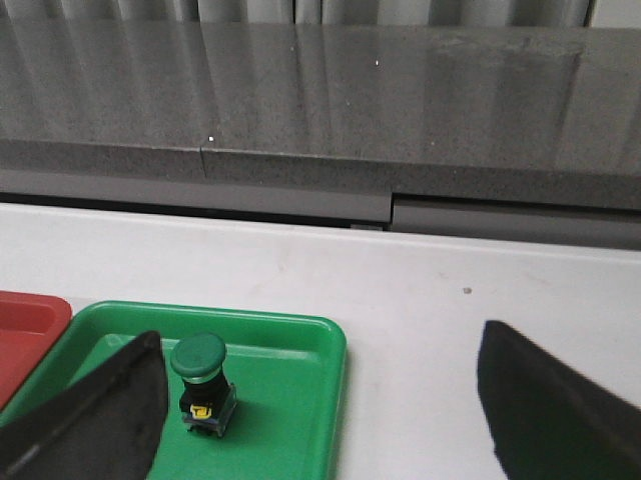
What is the remaining forward travel for the fingers to reach the green tray @ 291,401 (centimetres)? Leave out the unit.
23.5
Is the green button @ 201,382 still farther away than 40 cm along the line the tool tip is pointing? Yes or no?
No.
Left of the end effector or right of it, where's the green tray @ 291,401?
left
How far apart sideways are the gripper tips and the green button @ 201,382, and in what direction (centimetres)? Leave out the unit. Count right as positive.
-8.5
quick one: wrist camera frame, up or down for the fingers to point at the green button @ 201,382
down
